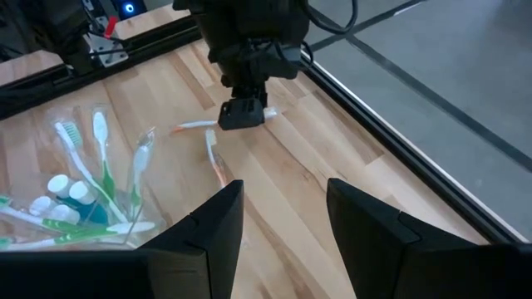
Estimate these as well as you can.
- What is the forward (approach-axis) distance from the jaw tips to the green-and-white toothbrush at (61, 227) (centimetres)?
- 14.4 centimetres.
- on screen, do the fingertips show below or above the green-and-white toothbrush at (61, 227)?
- Above.
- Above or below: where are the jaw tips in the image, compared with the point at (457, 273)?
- Above.
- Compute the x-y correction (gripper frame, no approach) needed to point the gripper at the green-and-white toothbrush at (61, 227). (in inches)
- 8.9 inches left, 4.9 inches down.
